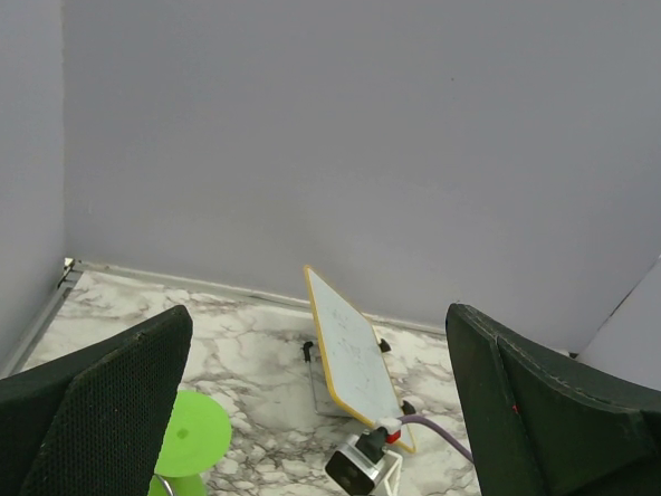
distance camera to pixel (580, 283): 96.8 cm
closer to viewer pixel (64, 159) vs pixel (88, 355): pixel (88, 355)
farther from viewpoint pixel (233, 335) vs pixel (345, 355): pixel (233, 335)
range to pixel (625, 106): 75.1 cm
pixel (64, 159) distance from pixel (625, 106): 95.3 cm
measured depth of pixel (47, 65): 59.4 cm
